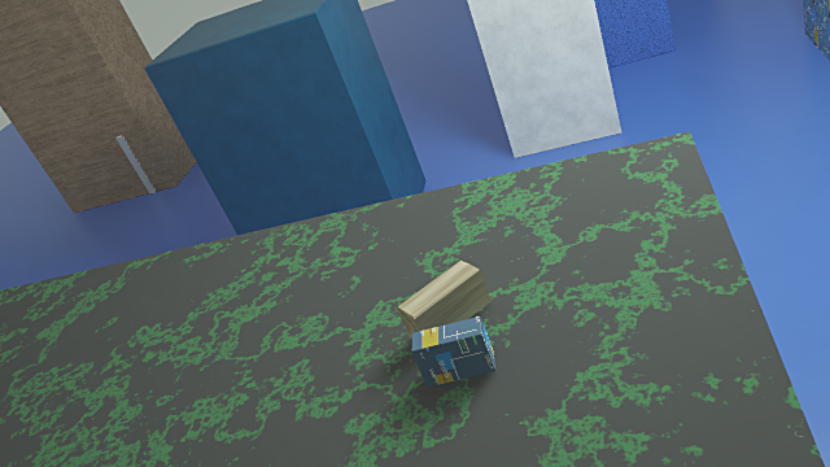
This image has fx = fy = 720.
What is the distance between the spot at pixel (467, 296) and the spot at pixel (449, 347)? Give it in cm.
8.9 cm
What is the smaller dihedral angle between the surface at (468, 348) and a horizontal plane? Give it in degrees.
90 degrees
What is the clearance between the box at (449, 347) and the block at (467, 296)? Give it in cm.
2.3 cm
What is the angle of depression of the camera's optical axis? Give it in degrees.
30 degrees
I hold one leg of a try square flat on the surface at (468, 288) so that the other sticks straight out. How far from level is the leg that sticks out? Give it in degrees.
1 degree
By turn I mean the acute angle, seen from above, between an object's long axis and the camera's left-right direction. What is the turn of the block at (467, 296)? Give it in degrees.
36 degrees
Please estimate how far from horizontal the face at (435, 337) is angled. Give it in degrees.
1 degree
